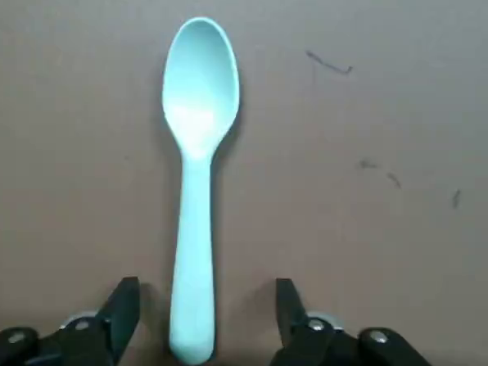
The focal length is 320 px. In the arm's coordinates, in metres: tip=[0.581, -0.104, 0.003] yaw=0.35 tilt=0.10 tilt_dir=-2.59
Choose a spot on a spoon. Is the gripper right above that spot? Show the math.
Spoon: at (201, 74)
Spot straight below the gripper: (209, 288)
Offset right in the image ≈ -0.001 m
Offset up in the image ≈ 0.100 m
Image right, in the arm's axes = (cos(yaw), sin(yaw)) = (cos(0.35), sin(0.35)) = (0.939, 0.343)
Image up, in the arm's axes = (-sin(yaw), cos(yaw)) = (-0.343, 0.939)
Move = offset right * image right + offset up * image up = -0.001 * (0.939, 0.343) + 0.100 * (-0.343, 0.939) = (-0.035, 0.094) m
New position = tip + move = (0.581, -0.104) + (-0.035, 0.094) = (0.546, -0.010) m
Distance to move = sqrt((-0.035)^2 + 0.094^2) = 0.100 m
Lined up (within 0.02 m)? 0.100 >= 0.02, so no
